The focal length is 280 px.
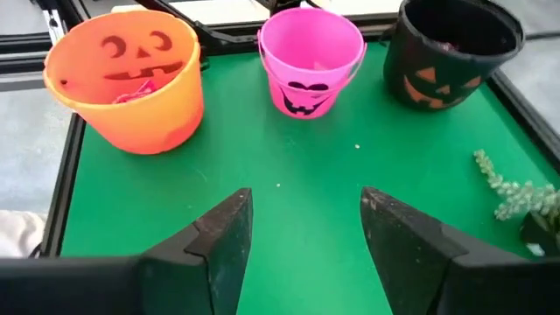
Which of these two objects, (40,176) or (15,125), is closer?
(40,176)

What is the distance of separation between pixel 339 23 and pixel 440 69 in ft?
0.53

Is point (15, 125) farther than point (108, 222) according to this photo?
Yes

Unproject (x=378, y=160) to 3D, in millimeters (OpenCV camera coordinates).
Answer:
(154, 7, 437)

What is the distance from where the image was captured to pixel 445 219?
15.39 inches

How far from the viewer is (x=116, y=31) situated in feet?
1.28

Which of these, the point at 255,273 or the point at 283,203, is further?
the point at 283,203

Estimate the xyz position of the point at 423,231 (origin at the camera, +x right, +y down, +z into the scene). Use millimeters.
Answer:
(36, 19, 71)

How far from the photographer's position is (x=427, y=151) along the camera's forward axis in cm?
44.9

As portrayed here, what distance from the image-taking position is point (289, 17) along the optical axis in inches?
17.14

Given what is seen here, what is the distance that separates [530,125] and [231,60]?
53.6 centimetres

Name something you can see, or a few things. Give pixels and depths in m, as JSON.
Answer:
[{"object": "sprig", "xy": [516, 192], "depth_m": 0.396}]

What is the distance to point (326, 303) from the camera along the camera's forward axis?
0.33m

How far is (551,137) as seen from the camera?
46.1 cm

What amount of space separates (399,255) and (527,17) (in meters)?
3.08

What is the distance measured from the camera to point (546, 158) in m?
0.45

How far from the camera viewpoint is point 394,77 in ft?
1.54

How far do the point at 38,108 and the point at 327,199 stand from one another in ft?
1.59
